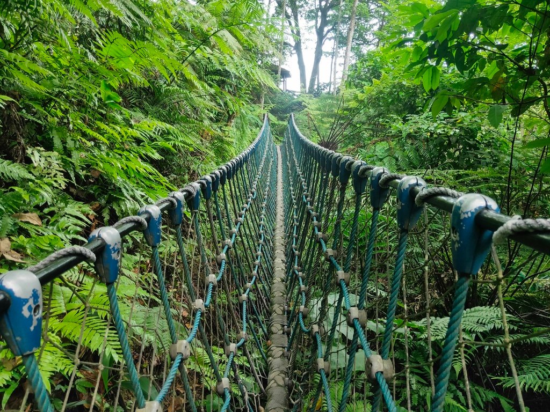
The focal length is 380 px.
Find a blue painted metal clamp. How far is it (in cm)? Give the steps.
Pixel: (470, 233)
Edges: (466, 273), (473, 193)
Size in pixels = sqrt((473 - 466)**2 + (273 - 193)**2) = 80 px
Actual size ~ 10.5 cm
Depth = focal length * actual size / size in pixels = 380 * 10.5 / 80 = 49.9 cm
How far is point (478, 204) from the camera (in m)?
0.49
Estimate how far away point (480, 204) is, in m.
0.49
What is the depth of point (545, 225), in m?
0.41
